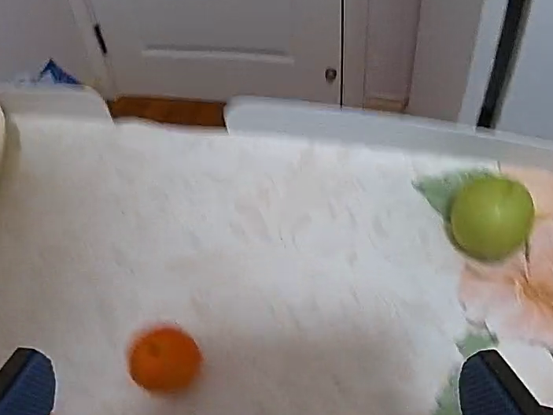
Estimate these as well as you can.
- Which way would a fan aimed from the green apple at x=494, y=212 at the small orange at x=166, y=357 push the air, left or right as seen by the camera?
- Left.
- Which is nearer the right edge of the frame, the green apple or the small orange at x=166, y=357?
- The green apple.
